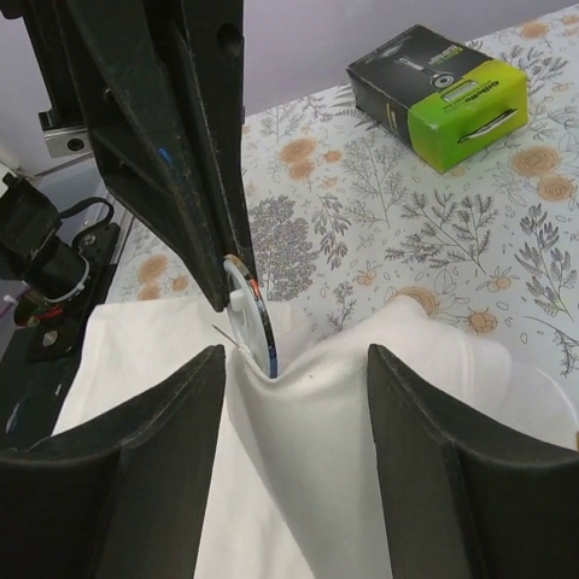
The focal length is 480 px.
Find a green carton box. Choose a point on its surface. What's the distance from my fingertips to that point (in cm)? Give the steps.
Where the fingertips would meet: at (295, 355), depth ≈ 14.9 cm
Green carton box: at (450, 99), depth ≈ 43.3 cm
Forward = object depth - fingertip depth = 43.3 - 14.9 = 28.4 cm
Right of the fingertips ≈ 14.0 cm
Down from the fingertips ≈ -19.8 cm
Total distance = √(forward² + right² + down²) = √(28.4² + 14.0² + (-19.8)²) = 37.3 cm
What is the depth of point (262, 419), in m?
0.15
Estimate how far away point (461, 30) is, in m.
0.61
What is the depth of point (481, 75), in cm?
43.7
